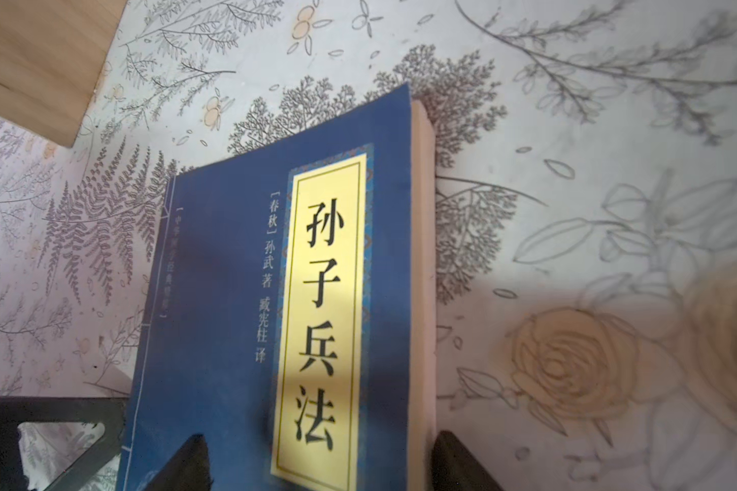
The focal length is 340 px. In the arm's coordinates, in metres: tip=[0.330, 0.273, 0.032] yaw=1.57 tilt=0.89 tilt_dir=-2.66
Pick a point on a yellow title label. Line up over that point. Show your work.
Yellow title label: pixel (320, 329)
Where the gripper would land: (317, 455)
Error right in the picture ≈ 0.002 m
Error up in the picture ≈ 0.032 m
Picture right, in the arm's axes = (cos(yaw), sin(yaw)) = (cos(1.57), sin(1.57)) = (0.001, 1.000)
Picture up, in the arm's axes = (-sin(yaw), cos(yaw)) = (-1.000, 0.001)
Move = error right × picture right + error up × picture up = 0.002 × (0.001, 1.000) + 0.032 × (-1.000, 0.001) = (-0.032, 0.002) m
Target = tip + move = (0.330, 0.273) + (-0.032, 0.002) = (0.298, 0.275) m
Length of the move = √((-0.032)² + 0.002²) = 0.032 m
Already lined up (within 0.02 m)? 0.032 ≥ 0.02, so no
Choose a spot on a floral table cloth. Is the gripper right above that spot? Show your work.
Floral table cloth: pixel (630, 174)
Where the gripper would land: (317, 455)
Error right in the picture ≈ 0.085 m
Error up in the picture ≈ 0.067 m
Picture right, in the arm's axes = (cos(yaw), sin(yaw)) = (cos(1.57), sin(1.57)) = (0.001, 1.000)
Picture up, in the arm's axes = (-sin(yaw), cos(yaw)) = (-1.000, 0.001)
Move = error right × picture right + error up × picture up = 0.085 × (0.001, 1.000) + 0.067 × (-1.000, 0.001) = (-0.067, 0.085) m
Target = tip + move = (0.330, 0.273) + (-0.067, 0.085) = (0.263, 0.358) m
Length of the move = √((-0.067)² + 0.085²) = 0.108 m
Lined up (within 0.02 m)? 0.108 ≥ 0.02, so no
